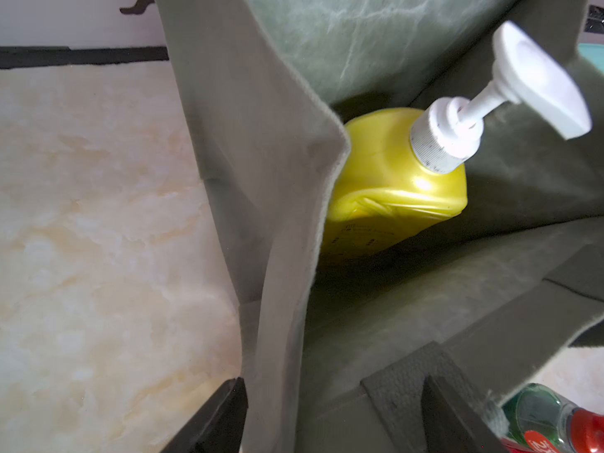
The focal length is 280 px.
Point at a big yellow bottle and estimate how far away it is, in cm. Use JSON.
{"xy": [401, 182], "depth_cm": 16.7}
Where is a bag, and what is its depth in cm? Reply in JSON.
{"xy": [550, 270], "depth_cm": 13.8}
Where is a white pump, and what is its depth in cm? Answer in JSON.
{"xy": [531, 80], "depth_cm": 11.0}
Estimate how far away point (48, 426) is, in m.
0.247
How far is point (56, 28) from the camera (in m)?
0.322
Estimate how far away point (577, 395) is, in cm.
45.5
